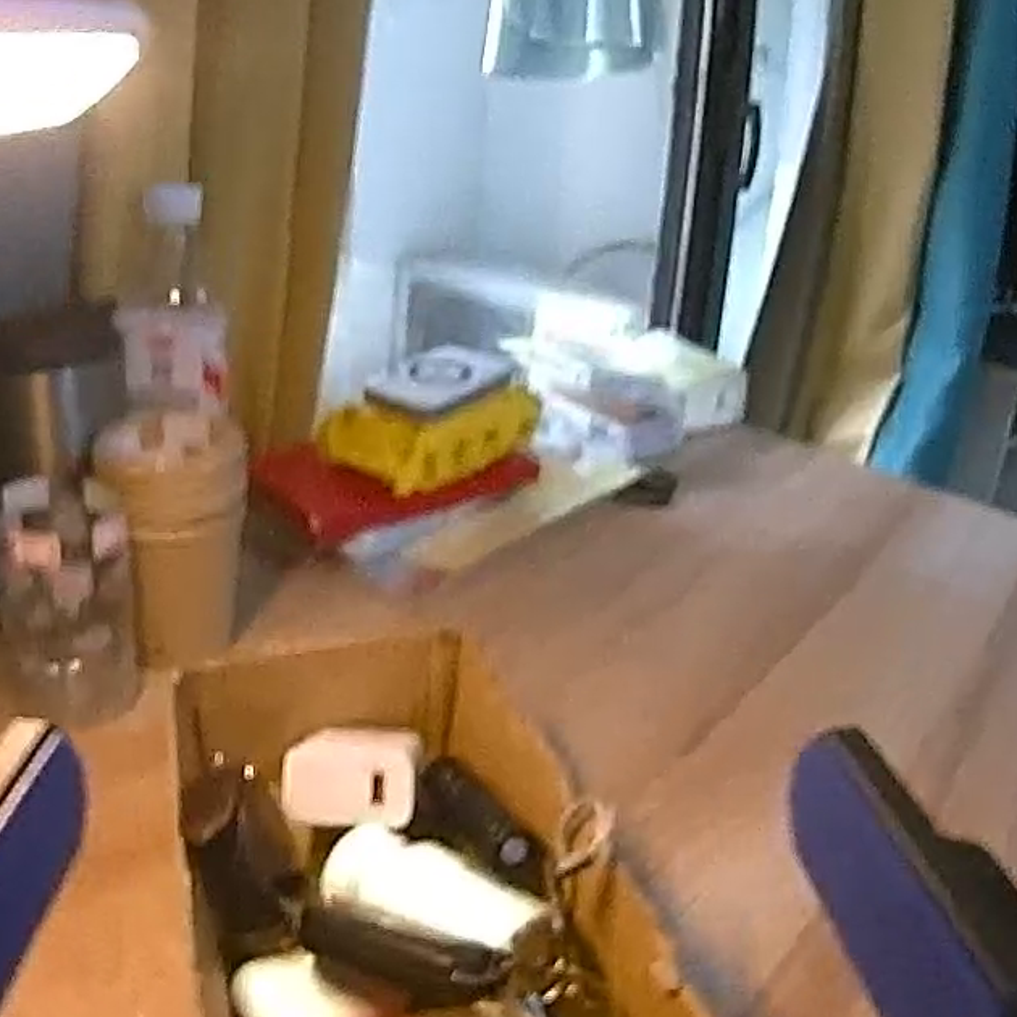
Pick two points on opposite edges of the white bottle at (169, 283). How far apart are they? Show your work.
True span ≈ 12.0 cm
Endpoints: (167, 183), (173, 407)
Span in the image = √((173 − 167)² + (407 − 183)²) = 224 px
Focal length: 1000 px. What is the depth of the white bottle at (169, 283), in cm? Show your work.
Distance = focal length × true span ÷ span in the image = 1000 × 12.0 ÷ 224 = 53.6 cm
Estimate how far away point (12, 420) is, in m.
0.453
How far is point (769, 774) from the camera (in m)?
0.428
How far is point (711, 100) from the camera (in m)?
1.196
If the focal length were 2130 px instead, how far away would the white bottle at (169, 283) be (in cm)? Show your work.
Distance = focal length × true span ÷ span in the image = 2130 × 12.0 ÷ 224 = 114.1 cm
